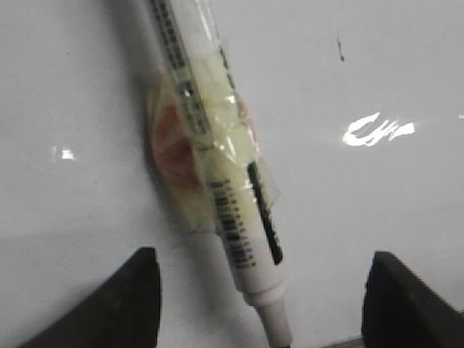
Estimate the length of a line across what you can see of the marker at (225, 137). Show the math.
Physical span ≈ 1.6 cm
Edge pixels: (190, 149), (249, 129)
Span in pixels = √((249 − 190)² + (149 − 129)²) = 62 px
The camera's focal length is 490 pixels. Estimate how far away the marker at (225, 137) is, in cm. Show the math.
Depth = focal length × physical span ÷ span in pixels = 490 × 1.6 ÷ 62 = 12.6 cm
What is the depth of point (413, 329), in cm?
8.6
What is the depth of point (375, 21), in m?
0.168
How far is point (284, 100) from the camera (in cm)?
15.5
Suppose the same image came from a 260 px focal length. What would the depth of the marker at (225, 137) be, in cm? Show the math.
Depth = focal length × physical span ÷ span in pixels = 260 × 1.6 ÷ 62 = 6.7 cm
